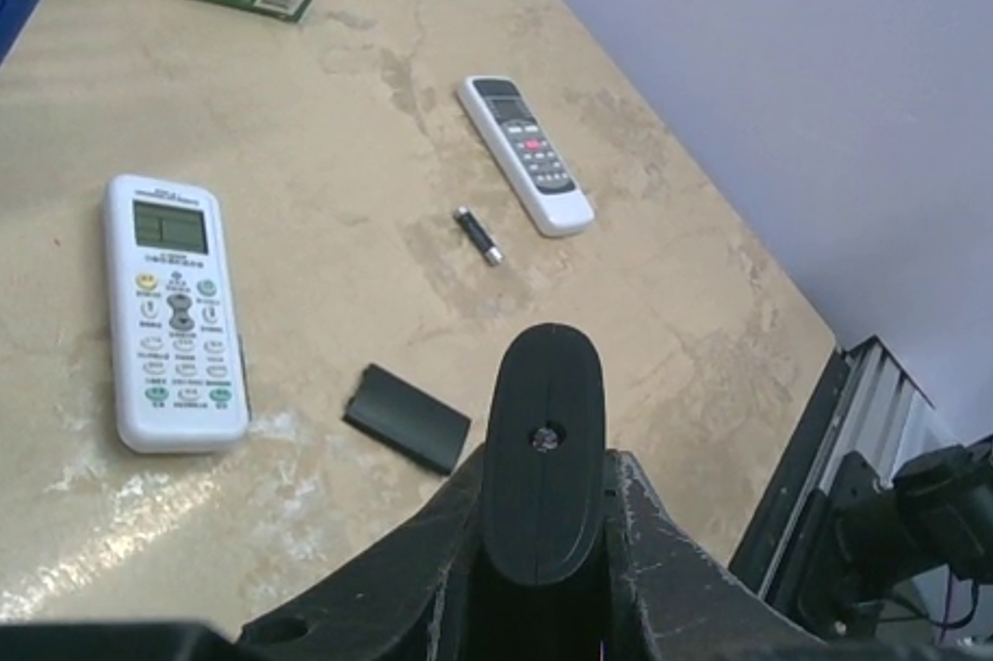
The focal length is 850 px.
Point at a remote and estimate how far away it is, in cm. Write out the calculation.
Location: (178, 358)
Opposite edges: (112, 317), (233, 309)
Apparent size = sqrt((233 - 112)^2 + (317 - 309)^2) = 121 px
Actual size ≈ 4.8 cm
Depth = focal length * actual size / apparent size = 850 * 4.8 / 121 = 33.7 cm
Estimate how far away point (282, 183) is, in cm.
46.3
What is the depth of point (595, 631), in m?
0.099
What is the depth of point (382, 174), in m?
0.520
